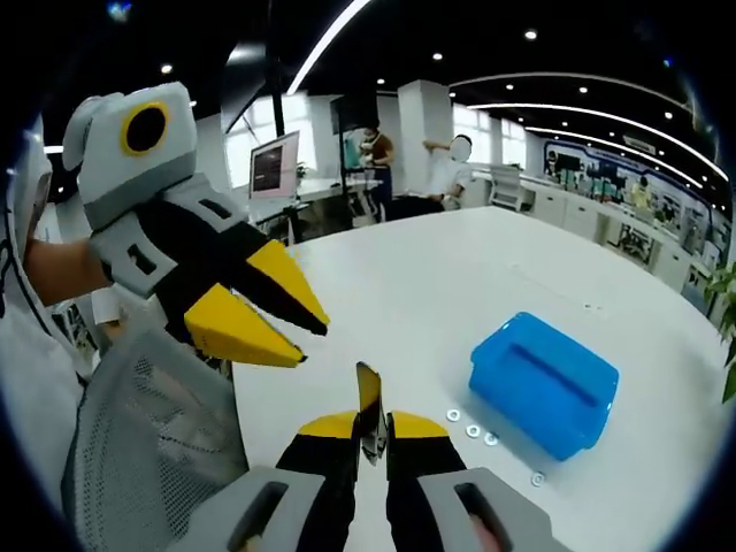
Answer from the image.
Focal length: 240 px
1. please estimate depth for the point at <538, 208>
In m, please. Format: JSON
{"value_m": 2.012}
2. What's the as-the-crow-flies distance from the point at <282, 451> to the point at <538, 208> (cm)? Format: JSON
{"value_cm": 280.5}
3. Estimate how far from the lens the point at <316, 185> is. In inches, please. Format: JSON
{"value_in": 90.1}
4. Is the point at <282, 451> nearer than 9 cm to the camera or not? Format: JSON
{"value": false}
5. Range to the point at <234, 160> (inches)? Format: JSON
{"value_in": 125.7}
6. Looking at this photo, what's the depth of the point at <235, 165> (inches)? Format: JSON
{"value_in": 127.6}
